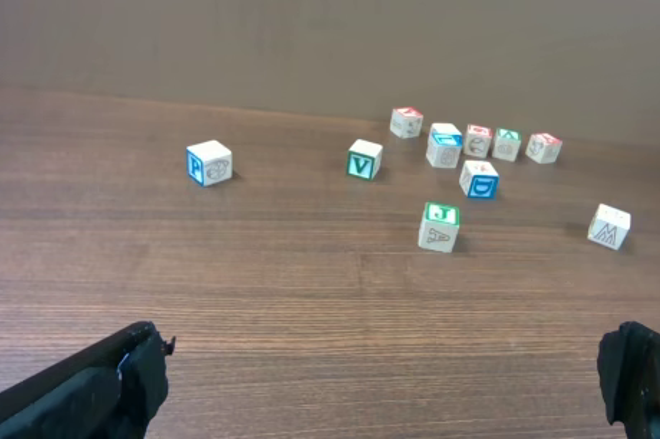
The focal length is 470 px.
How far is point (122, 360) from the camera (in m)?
0.082
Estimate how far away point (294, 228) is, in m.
0.398
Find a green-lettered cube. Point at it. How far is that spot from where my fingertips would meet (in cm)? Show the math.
Where the fingertips would meet: pixel (386, 347), depth ≈ 9.5 cm
Green-lettered cube: pixel (363, 158), depth ≈ 48.1 cm
Ahead = object depth - fingertip depth = 48.1 - 9.5 = 38.6 cm
Right of the fingertips ≈ -2.8 cm
Down from the fingertips ≈ -5.8 cm
Distance = sqrt(ahead^2 + right^2 + down^2) = sqrt(38.6^2 + (-2.8)^2 + (-5.8)^2) = 39.1 cm
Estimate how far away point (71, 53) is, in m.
0.528
